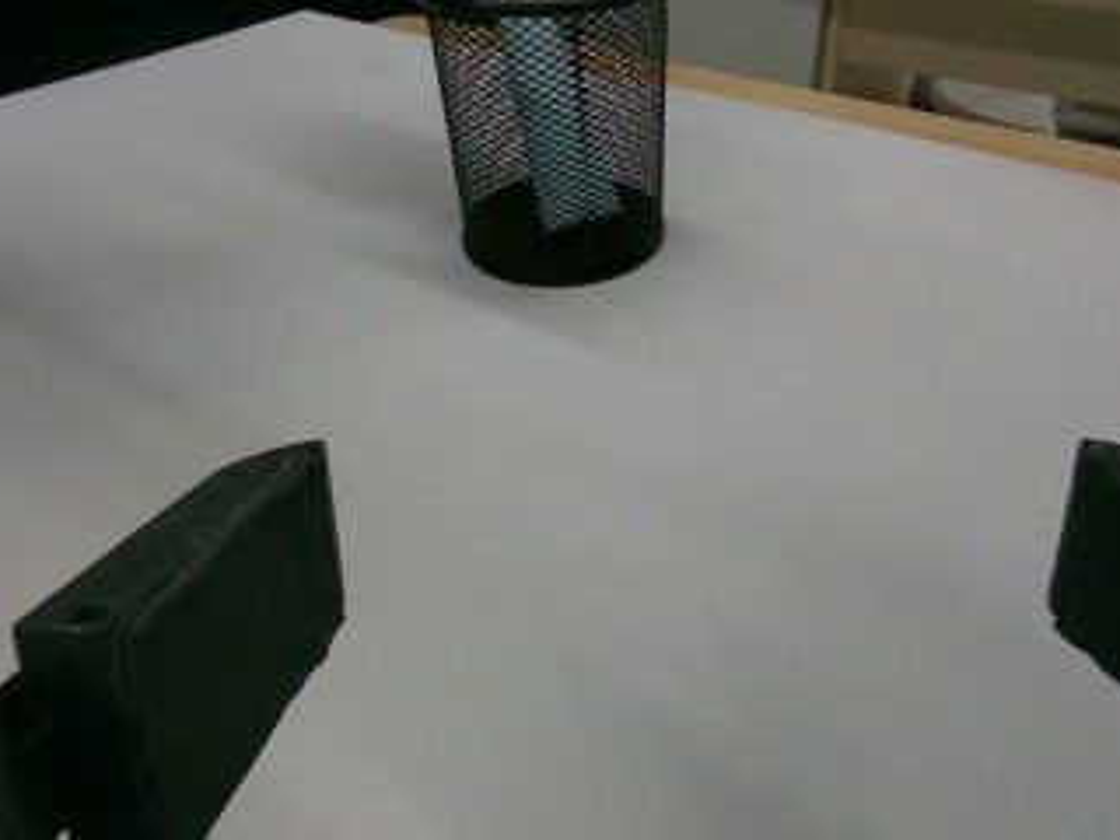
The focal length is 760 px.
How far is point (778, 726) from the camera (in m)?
0.158
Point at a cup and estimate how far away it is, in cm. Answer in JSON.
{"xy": [561, 141], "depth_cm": 25.2}
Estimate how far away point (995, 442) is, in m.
0.219
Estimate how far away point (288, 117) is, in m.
0.424
